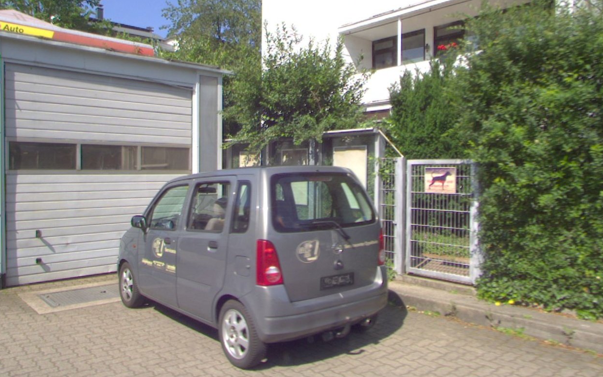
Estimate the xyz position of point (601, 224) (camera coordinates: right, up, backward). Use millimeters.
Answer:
(2721, -311, -4616)

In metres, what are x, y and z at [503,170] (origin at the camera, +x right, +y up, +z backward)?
(2.13, 0.19, -5.27)

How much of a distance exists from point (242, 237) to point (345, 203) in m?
1.43

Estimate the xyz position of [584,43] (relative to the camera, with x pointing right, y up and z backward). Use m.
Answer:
(2.42, 1.20, -4.29)

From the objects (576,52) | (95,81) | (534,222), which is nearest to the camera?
(576,52)

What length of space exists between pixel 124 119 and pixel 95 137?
0.55m

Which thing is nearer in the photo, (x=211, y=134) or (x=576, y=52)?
(x=576, y=52)

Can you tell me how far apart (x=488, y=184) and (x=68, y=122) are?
5.76 metres

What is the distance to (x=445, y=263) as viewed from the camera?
719 centimetres

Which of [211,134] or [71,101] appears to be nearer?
[71,101]

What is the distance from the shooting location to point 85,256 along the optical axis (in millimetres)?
7099

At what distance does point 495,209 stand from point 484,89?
124 cm

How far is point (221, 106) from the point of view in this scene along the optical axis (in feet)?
28.4

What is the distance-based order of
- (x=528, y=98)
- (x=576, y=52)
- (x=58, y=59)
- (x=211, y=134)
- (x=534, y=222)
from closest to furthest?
1. (x=576, y=52)
2. (x=528, y=98)
3. (x=534, y=222)
4. (x=58, y=59)
5. (x=211, y=134)

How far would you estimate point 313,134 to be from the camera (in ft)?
22.4

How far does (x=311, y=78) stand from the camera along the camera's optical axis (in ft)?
23.4

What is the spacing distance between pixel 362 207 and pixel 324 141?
291 centimetres

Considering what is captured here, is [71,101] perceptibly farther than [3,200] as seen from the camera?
Yes

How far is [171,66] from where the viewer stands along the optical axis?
7918 millimetres

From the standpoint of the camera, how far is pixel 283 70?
7513 mm

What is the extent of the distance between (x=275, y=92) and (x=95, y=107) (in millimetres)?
2788

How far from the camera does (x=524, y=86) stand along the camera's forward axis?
487cm

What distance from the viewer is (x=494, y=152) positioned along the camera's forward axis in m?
4.95
